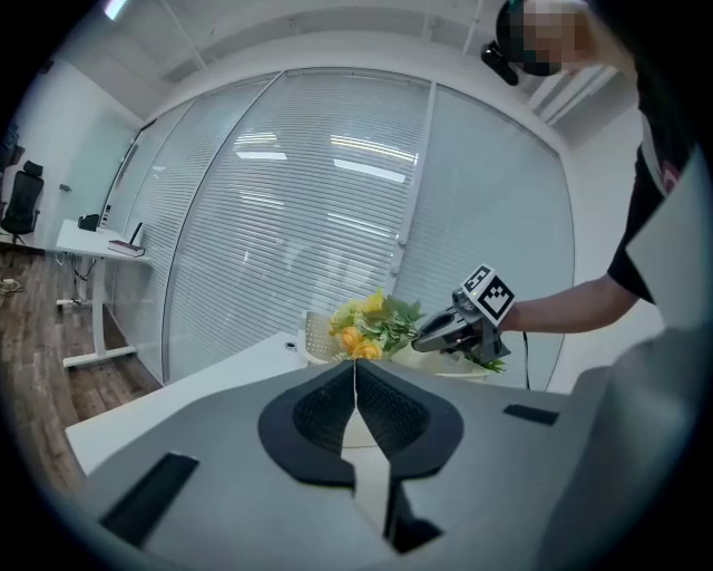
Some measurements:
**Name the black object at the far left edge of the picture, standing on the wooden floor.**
An office chair

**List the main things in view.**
Flowers, baskets, grippers, person's arm, white tables, office chair, glass partition, blinds

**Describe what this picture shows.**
A wide-angle view from a gripper in an office, where a person uses another hand-held gripper with black-and-white markers near flowers and baskets on a white table.

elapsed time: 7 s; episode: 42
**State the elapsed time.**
7 s

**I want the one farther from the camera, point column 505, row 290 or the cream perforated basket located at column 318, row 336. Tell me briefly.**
Probably the cream perforated basket located at column 318, row 336.

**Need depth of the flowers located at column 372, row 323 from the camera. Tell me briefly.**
Depth: 10.3 inches.

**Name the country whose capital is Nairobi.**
Nairobi is the capital of Kenya.

